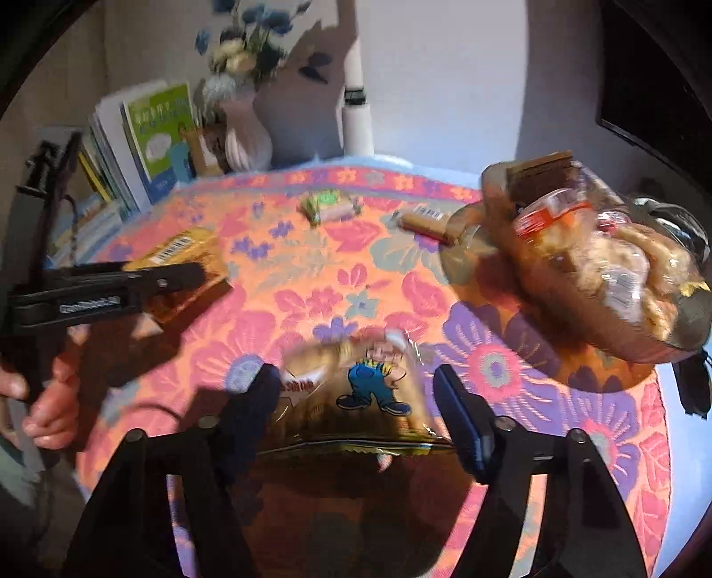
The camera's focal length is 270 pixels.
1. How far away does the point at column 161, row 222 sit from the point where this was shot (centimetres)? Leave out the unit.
35.4
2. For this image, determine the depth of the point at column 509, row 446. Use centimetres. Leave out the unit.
6.0
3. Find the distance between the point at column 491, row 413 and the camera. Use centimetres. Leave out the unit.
7.8
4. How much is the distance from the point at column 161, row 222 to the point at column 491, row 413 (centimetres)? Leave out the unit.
48.1
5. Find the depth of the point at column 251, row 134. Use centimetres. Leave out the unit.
40.9
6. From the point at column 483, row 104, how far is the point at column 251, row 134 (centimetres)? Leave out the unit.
40.4
